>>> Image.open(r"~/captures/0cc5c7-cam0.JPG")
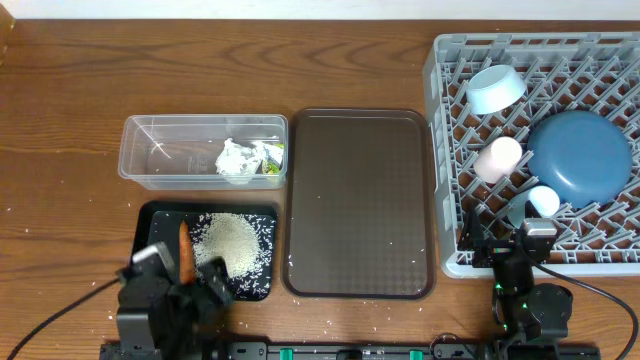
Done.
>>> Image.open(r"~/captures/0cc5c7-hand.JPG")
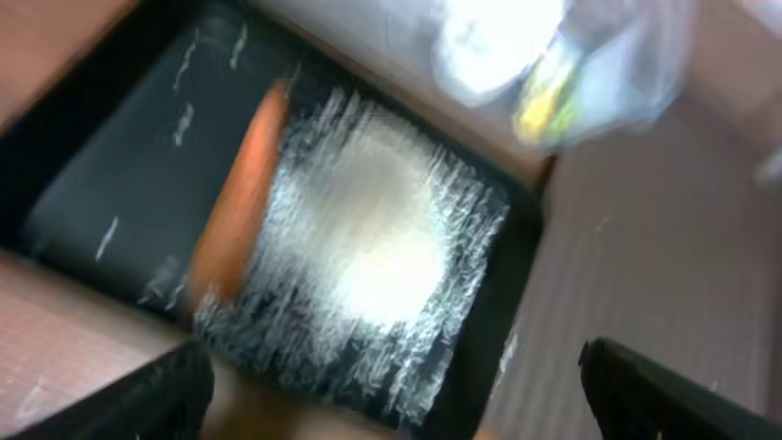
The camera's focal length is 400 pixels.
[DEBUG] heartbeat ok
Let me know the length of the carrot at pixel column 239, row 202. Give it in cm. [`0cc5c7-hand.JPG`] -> around 14 centimeters
